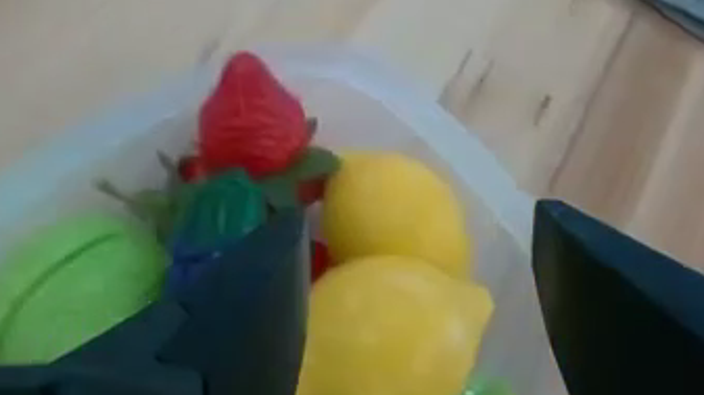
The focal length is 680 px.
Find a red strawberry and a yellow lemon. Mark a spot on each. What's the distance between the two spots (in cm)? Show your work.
Red strawberry: at (253, 120), depth ≈ 18.9 cm
Yellow lemon: at (397, 316), depth ≈ 15.9 cm
Offset across the image ≈ 6.0 cm
Depth offset = 18.9 − 15.9 = 3.0 cm
Straight-line distance = √(offset across the image² + depth offset²) = √(6.0² + 3.0²) = 6.7 cm
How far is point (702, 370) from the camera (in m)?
0.061
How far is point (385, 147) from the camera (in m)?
0.213
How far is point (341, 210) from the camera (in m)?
0.200
